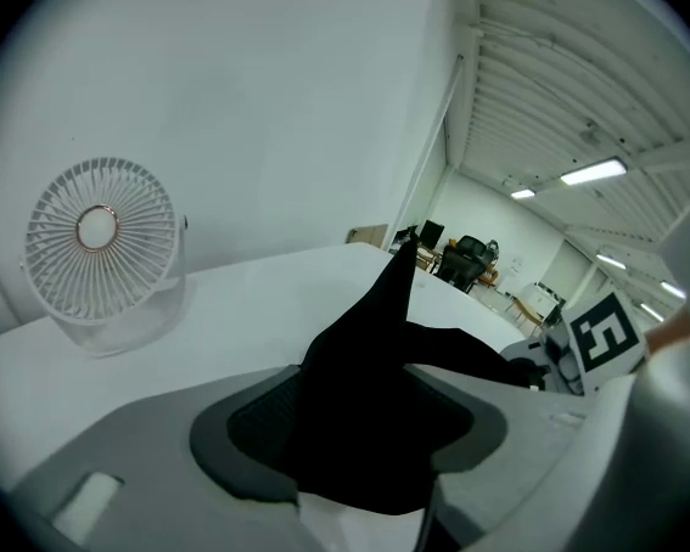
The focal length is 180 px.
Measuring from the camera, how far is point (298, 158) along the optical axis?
0.431 meters

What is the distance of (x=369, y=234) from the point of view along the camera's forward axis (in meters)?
1.143

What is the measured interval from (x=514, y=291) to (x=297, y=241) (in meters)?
5.785

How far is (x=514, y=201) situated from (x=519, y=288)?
2.352 m

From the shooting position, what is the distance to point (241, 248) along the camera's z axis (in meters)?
0.424

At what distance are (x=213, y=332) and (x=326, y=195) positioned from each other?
559mm

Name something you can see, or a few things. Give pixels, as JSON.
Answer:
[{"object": "bag", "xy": [362, 406]}]

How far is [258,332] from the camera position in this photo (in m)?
0.211

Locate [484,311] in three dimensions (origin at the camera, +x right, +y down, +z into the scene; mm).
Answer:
(396, 103, 435)

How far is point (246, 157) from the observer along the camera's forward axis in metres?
0.318

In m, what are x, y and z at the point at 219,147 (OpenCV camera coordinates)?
(-0.231, -0.233, 0.262)

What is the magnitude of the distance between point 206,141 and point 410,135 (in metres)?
1.165

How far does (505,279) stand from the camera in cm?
394.7

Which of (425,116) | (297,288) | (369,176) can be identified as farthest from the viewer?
(425,116)

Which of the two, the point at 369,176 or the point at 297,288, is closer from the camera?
the point at 297,288

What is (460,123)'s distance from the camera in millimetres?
2104

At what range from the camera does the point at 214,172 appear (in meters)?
0.280

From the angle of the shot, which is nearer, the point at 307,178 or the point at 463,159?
the point at 307,178
